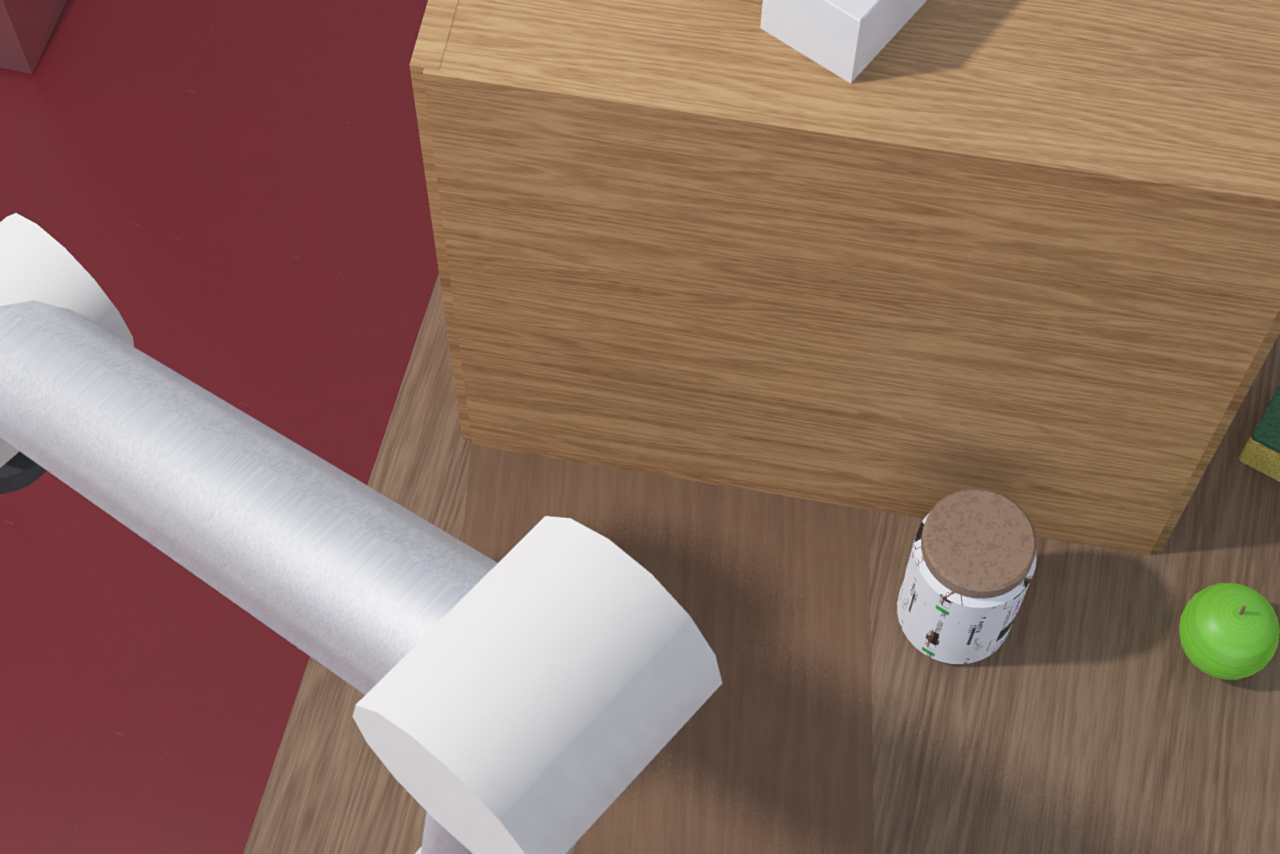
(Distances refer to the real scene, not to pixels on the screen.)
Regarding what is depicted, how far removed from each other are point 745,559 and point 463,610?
716 mm

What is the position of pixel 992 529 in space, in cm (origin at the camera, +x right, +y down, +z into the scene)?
(22.1, 6.4, 131.6)

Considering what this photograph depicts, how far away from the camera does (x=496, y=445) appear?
1471 millimetres

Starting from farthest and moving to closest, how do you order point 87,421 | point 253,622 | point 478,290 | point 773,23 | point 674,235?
point 253,622, point 478,290, point 674,235, point 773,23, point 87,421

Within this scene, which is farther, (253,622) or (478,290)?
(253,622)

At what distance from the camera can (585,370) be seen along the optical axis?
4.444ft

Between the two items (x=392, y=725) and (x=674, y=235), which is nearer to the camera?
(x=392, y=725)

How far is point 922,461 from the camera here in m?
1.38

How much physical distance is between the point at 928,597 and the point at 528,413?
298 millimetres

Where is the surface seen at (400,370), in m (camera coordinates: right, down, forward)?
(-0.264, -0.062, 2.310)

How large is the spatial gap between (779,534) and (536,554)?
72.4 cm

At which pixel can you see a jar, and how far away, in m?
[967,576], 1.300 m

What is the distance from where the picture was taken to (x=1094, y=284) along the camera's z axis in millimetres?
1167

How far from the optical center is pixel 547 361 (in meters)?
1.35

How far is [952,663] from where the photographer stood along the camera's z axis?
4.578 feet

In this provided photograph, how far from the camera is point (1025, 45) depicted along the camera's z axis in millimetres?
1117

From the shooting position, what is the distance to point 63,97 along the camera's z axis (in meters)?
2.48

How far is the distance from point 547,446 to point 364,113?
3.665ft
